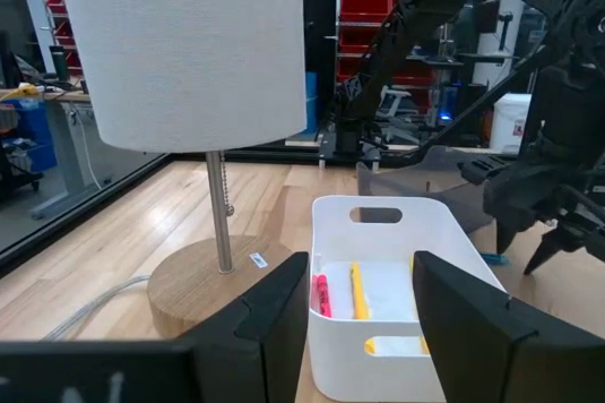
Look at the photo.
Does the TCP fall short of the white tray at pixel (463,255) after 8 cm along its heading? Yes
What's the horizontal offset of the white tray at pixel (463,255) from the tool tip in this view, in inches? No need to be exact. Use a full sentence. To line the gripper up with the white tray at pixel (463,255), it needs to move 4 in to the right.
